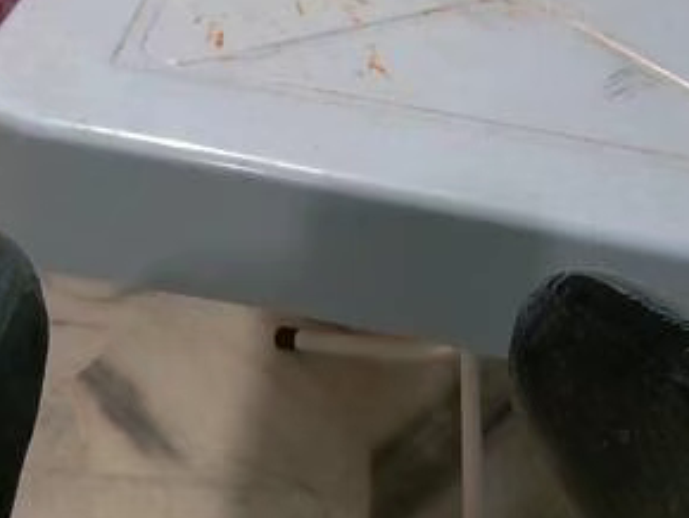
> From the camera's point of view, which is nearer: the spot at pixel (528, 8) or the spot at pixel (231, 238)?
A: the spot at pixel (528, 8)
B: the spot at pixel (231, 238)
B: the spot at pixel (231, 238)
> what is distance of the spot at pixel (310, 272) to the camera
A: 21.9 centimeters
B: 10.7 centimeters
A: 21.9 centimeters
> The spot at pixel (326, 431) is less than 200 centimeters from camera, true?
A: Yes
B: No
A: Yes
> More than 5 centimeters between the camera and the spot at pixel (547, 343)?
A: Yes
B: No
A: Yes
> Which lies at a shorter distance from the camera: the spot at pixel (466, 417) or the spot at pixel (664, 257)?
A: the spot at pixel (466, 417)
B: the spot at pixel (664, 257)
B: the spot at pixel (664, 257)
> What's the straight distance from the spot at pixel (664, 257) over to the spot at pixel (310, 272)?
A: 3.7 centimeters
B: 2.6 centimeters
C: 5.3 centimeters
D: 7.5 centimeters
D: 7.5 centimeters
